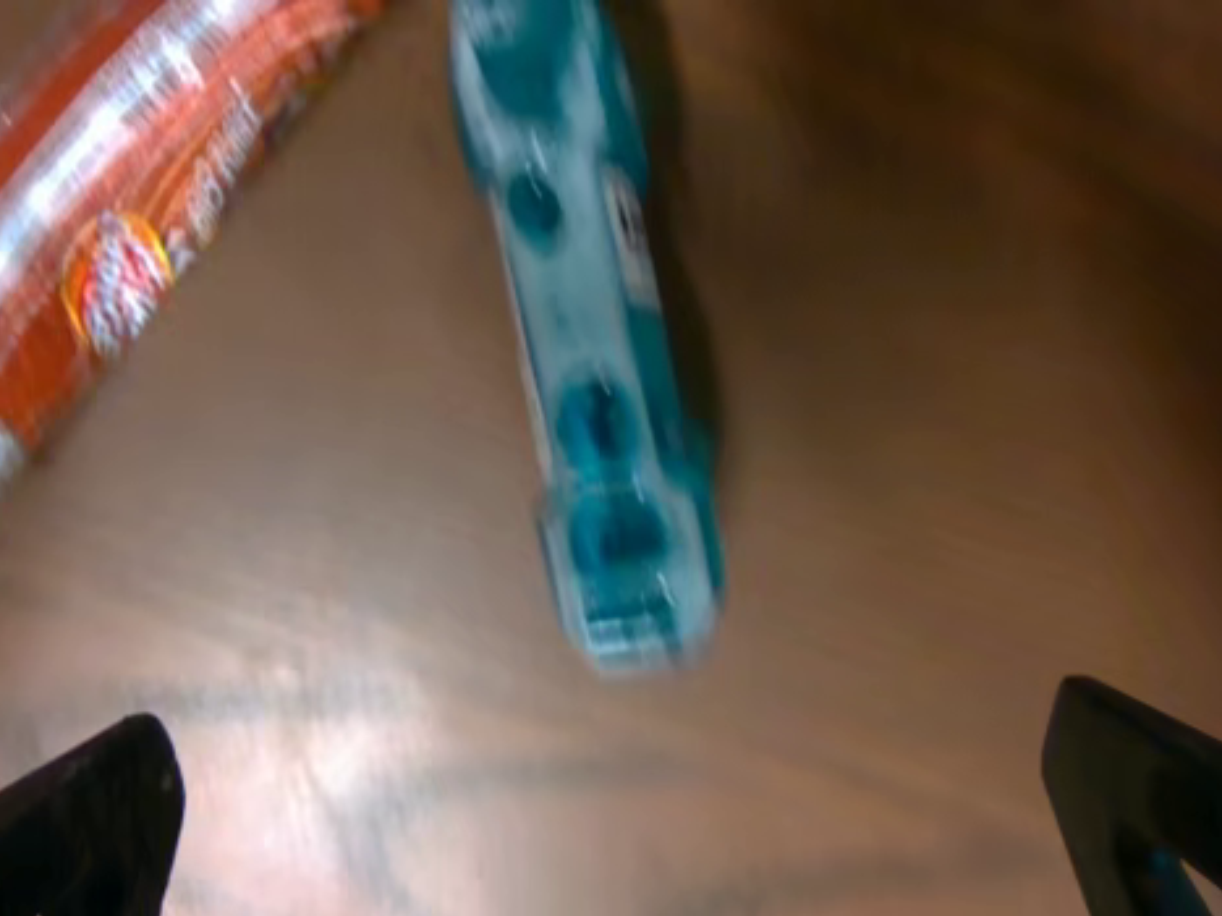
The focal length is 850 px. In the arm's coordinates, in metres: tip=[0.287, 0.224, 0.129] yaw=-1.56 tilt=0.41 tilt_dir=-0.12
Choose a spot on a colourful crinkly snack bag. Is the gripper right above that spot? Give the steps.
Colourful crinkly snack bag: at (56, 218)
Going straight down, the gripper lands at: (567, 615)
Gap right in the image: about -0.120 m
Gap up in the image: about 0.090 m
Image right, in the arm's axes = (cos(yaw), sin(yaw)) = (cos(-1.56), sin(-1.56)) = (0.011, -1.000)
Image up, in the arm's axes = (-sin(yaw), cos(yaw)) = (1.000, 0.011)
Move = gap right * image right + gap up * image up = -0.120 * (0.011, -1.000) + 0.090 * (1.000, 0.011) = (0.089, 0.121) m
Target = tip + move = (0.287, 0.224) + (0.089, 0.121) = (0.376, 0.345) m
Distance to move = sqrt(0.089^2 + 0.121^2) = 0.150 m
Lined up (within 0.02 m)? 0.150 >= 0.02, so no
